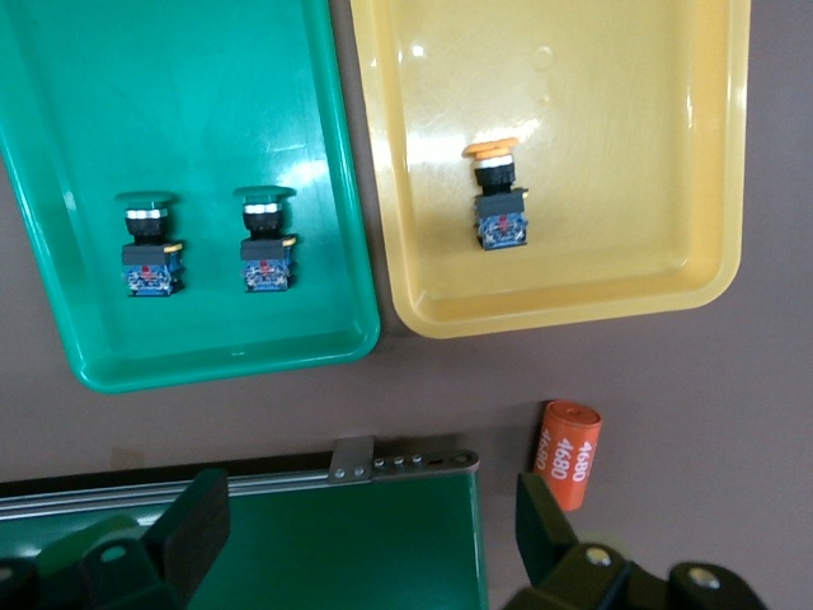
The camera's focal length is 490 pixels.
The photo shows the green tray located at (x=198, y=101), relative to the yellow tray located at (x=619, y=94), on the left.
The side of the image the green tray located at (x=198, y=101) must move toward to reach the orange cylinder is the right.
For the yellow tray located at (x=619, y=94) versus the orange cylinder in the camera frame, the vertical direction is up.
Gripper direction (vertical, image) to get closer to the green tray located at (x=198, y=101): up.
